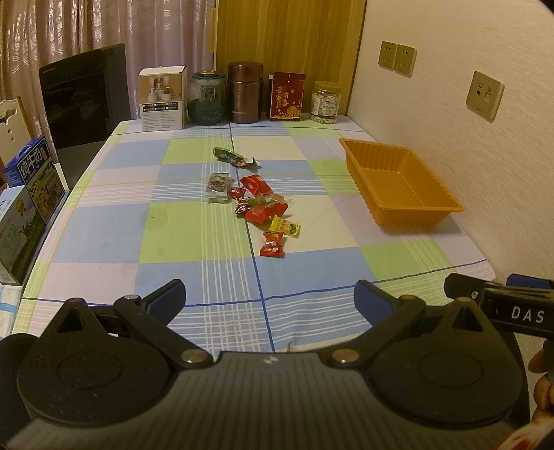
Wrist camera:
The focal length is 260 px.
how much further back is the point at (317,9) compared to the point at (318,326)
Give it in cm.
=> about 34.0 cm
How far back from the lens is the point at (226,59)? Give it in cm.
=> about 71.4 cm
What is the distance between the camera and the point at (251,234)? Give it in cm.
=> about 41.8 cm
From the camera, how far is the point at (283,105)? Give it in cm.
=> about 77.3 cm
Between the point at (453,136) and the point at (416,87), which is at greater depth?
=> the point at (416,87)
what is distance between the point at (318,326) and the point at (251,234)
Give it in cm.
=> about 18.5 cm
